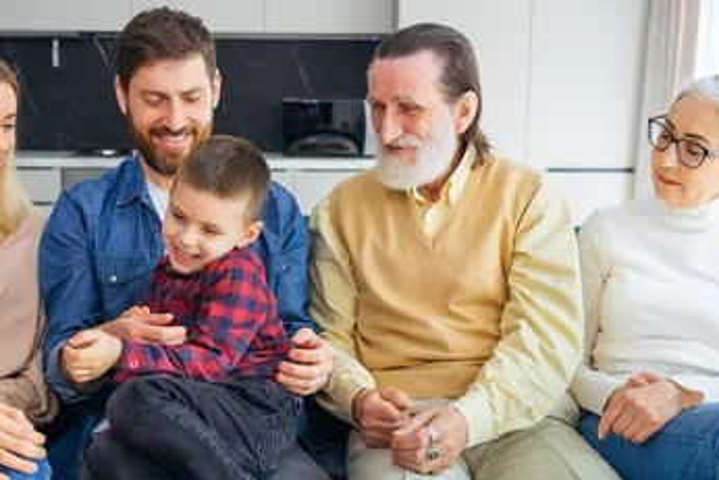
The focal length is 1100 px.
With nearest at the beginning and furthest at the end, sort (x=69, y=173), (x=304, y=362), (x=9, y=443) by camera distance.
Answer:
(x=9, y=443), (x=304, y=362), (x=69, y=173)

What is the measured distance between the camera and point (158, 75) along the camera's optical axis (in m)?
2.02

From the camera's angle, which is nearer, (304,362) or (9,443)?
(9,443)

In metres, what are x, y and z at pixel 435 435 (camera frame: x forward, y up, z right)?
(1.82, -0.32, 0.13)

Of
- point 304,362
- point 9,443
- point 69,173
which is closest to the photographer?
point 9,443

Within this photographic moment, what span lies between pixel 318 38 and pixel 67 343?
3.72m

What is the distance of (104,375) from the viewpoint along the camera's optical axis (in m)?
1.81

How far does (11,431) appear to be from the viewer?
1.57 meters

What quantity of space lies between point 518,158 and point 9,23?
2.36m

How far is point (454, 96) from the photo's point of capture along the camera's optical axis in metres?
2.10

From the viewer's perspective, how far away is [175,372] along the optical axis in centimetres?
173

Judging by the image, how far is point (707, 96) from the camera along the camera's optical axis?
7.01ft

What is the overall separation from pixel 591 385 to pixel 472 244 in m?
0.34

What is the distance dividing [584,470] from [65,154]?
11.4 feet

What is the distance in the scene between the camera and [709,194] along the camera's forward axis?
83.7 inches

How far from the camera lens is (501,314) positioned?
2077 mm

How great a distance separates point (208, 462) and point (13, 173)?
0.76 m

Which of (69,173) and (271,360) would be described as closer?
(271,360)

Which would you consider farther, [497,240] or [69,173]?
[69,173]

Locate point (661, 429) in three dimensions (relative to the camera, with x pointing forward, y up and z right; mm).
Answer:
(1843, -314, 500)

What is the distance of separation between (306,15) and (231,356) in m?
3.43

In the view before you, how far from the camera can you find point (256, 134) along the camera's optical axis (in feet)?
17.7

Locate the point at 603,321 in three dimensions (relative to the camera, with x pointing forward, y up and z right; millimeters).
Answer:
(2123, -155, 465)
